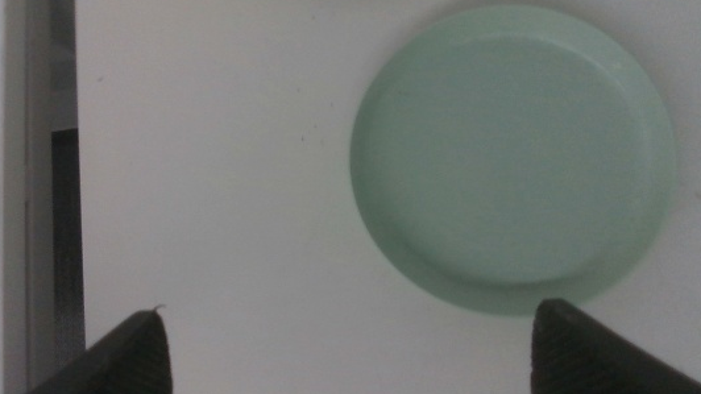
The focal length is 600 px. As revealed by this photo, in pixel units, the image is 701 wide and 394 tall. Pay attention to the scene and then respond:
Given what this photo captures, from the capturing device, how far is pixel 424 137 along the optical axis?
0.38 meters

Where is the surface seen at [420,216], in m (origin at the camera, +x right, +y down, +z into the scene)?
(0.044, 0.012, 0.374)

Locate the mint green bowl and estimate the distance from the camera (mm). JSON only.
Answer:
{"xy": [514, 157], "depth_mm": 373}

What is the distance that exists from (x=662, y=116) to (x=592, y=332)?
30.8 centimetres

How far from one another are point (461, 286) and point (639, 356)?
27.1 centimetres

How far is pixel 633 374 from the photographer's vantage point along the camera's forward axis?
87 millimetres

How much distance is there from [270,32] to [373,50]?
0.239 ft

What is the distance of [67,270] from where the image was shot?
428 millimetres

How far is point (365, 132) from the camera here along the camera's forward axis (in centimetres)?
38.7

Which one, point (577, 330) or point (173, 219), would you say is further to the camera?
point (173, 219)

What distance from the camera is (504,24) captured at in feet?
1.27

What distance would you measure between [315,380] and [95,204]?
7.46 inches

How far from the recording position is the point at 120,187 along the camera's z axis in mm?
402

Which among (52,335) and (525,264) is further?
(52,335)

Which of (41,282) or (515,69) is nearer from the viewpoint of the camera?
(515,69)

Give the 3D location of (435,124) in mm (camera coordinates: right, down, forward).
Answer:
(54, -46, 383)

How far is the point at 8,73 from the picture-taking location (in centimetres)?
42.2

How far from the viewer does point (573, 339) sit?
0.10 m
